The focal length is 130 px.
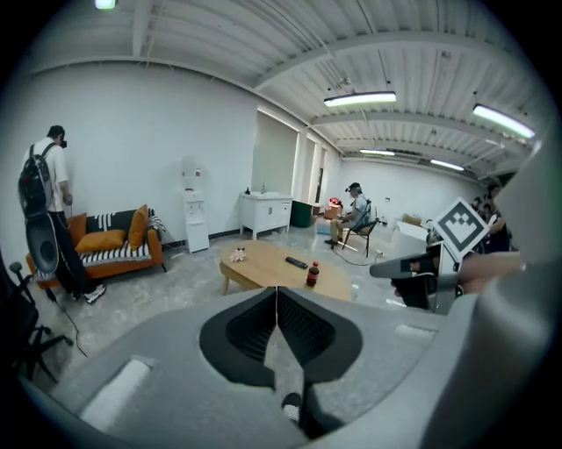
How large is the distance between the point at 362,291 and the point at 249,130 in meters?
3.060

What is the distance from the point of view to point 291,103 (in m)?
2.381

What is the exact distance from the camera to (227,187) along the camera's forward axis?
7.190 ft

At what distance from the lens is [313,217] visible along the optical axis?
342.0cm

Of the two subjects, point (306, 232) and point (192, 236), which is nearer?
point (192, 236)

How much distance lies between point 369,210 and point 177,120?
128.07 inches

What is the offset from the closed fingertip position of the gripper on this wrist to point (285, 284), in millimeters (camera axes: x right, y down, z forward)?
(43, 318, 647)

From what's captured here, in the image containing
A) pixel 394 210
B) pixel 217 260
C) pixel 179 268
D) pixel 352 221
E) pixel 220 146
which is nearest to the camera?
pixel 179 268

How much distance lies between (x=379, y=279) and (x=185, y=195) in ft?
9.211

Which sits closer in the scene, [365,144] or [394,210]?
[365,144]

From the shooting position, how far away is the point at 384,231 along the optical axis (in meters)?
3.680

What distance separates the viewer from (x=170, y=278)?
1.163 metres

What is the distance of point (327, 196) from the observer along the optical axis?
5137 mm

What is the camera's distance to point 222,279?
1.332 m

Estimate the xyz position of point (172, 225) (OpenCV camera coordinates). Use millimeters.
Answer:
(-1559, 38, 1676)

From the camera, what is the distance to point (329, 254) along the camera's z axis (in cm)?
207.6

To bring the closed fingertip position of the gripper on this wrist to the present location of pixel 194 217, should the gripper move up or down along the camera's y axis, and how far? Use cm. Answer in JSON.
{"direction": "up", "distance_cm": 13.9}

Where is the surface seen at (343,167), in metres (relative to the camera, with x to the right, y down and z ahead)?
(2.899, -2.466, 5.194)

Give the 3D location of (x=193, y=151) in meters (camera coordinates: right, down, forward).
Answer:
(-1.225, -1.058, 1.614)

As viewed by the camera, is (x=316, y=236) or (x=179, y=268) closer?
(x=179, y=268)

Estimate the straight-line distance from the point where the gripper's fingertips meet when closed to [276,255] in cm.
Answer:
99.3

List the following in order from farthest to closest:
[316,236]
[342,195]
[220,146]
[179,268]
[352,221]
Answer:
[342,195], [316,236], [352,221], [220,146], [179,268]

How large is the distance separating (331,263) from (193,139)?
2.725 m

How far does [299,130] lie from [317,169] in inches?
59.31

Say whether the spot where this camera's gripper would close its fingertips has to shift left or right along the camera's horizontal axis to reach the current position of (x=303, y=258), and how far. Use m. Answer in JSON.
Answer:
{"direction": "right", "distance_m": 0.207}

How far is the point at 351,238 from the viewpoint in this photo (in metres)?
2.856

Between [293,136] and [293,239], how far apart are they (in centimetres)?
276.7
